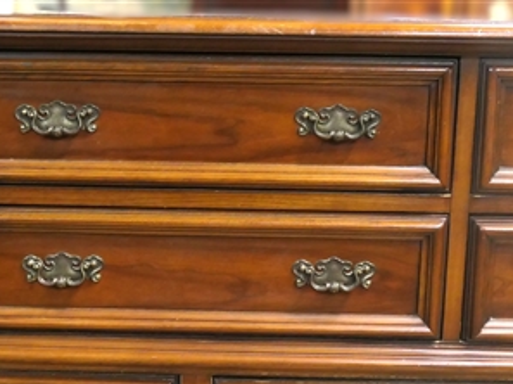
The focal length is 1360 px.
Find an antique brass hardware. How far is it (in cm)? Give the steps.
Location: (57, 118)
Endpoints: (14, 116), (97, 118)
Span in the image = √((97 - 14)² + (118 - 116)²) = 83 px
Actual span ≈ 11.1 cm
Distance from the camera = focal length · actual span / span in the image = 1360 · 11.1 / 83 = 181.9 cm
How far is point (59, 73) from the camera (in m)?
1.807
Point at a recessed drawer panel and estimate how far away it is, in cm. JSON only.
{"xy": [202, 120], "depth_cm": 182.0}
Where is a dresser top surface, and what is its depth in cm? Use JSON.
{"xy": [204, 28], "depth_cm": 175.6}
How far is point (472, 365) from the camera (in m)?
1.875
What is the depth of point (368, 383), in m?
1.897
